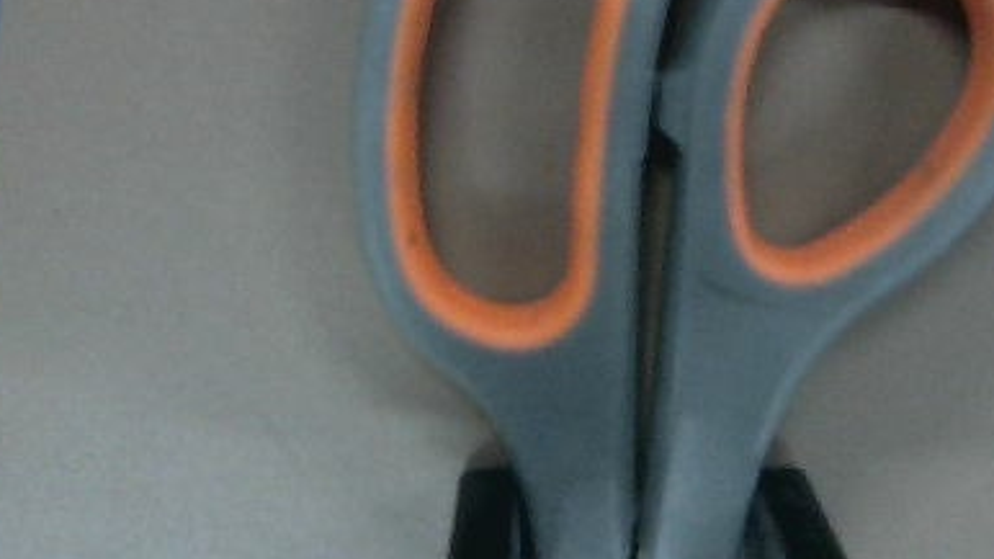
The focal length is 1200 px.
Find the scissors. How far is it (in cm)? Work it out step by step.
Pixel: (637, 555)
Opposite edges: (361, 73), (827, 343)
Apparent span = √((827 − 361)² + (343 − 73)²) = 539 px
True span ≈ 6.2 cm
Distance from the camera = focal length × true span ÷ apparent span = 1200 × 6.2 ÷ 539 = 13.8 cm
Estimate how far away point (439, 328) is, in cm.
13.7
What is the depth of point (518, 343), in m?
0.14
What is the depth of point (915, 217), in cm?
13.7
